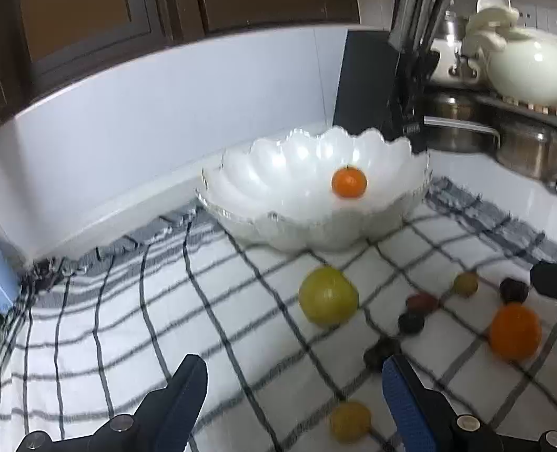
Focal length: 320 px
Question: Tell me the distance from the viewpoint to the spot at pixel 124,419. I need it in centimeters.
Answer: I'd estimate 6.7 centimetres.

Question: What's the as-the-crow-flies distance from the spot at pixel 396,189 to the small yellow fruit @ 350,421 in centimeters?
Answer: Close to 30.1 centimetres.

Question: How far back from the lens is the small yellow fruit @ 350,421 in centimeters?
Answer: Close to 16.6 centimetres.

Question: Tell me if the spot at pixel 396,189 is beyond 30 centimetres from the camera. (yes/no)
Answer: yes

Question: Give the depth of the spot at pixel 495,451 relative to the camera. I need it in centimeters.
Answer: I'd estimate 4.9 centimetres.

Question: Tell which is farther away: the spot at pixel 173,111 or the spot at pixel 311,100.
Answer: The spot at pixel 311,100 is farther.

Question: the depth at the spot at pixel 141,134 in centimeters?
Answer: Around 44.1 centimetres.

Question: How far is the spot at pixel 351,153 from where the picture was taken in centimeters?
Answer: Looks like 48.1 centimetres.

